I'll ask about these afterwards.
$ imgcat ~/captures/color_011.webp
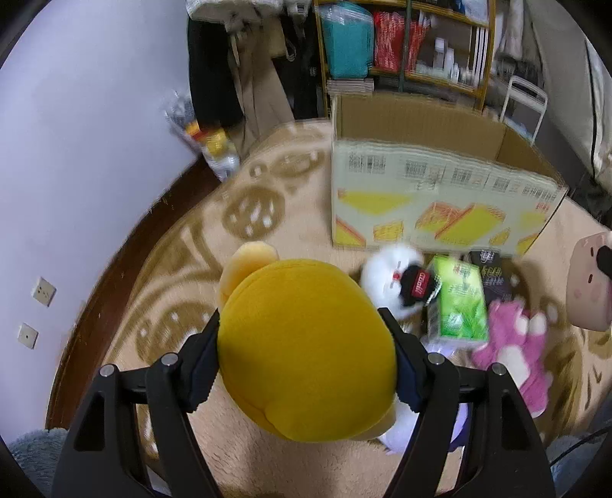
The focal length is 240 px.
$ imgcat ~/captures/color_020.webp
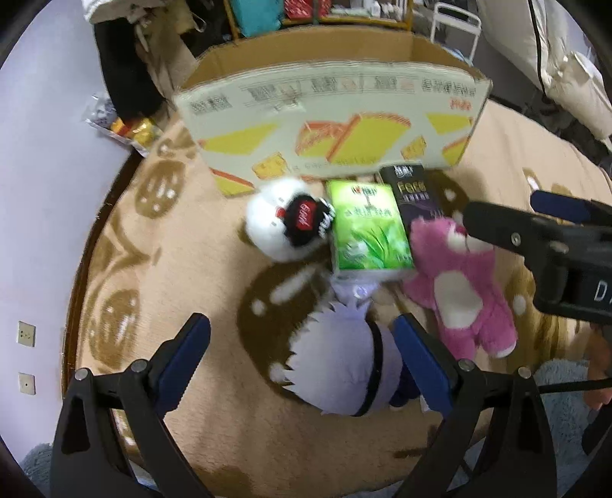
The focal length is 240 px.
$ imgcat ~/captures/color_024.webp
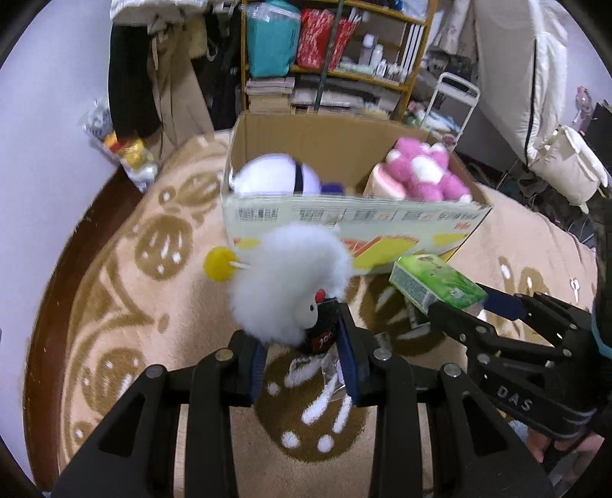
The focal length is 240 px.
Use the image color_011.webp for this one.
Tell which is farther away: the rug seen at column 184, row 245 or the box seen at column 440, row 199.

the rug

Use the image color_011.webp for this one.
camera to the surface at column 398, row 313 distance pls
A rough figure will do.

7 in

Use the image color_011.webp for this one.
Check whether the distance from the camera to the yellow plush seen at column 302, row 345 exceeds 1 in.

yes

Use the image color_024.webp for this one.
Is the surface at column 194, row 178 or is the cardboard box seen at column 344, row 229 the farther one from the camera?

the surface at column 194, row 178

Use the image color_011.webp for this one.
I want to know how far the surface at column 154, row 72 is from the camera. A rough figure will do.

24 in

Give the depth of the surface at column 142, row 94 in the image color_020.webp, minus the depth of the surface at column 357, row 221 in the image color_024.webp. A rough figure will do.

16 in

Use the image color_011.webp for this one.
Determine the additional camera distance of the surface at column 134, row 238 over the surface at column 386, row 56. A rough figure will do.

8 in

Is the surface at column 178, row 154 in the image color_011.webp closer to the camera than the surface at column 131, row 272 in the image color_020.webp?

no

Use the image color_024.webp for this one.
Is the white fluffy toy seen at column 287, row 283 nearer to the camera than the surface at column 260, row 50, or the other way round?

the white fluffy toy seen at column 287, row 283

